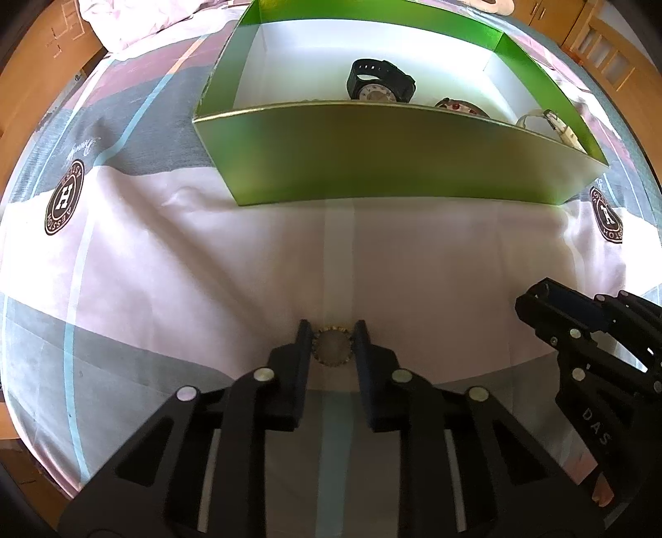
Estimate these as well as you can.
Nearer to camera: pixel (163, 75), or pixel (467, 377)?

pixel (467, 377)

State how much farther from the camera pixel (357, 315) is than pixel (390, 411). (in cm) A rough figure will do.

6 cm

What's the distance from my viewpoint to pixel (332, 221) in cm? A rough figure will do.

14 cm

distance camera pixel (361, 335)
(in cm) A rough figure will do.

11 cm

Could you check if pixel (202, 338) is closer to the camera than 30 cm?

yes

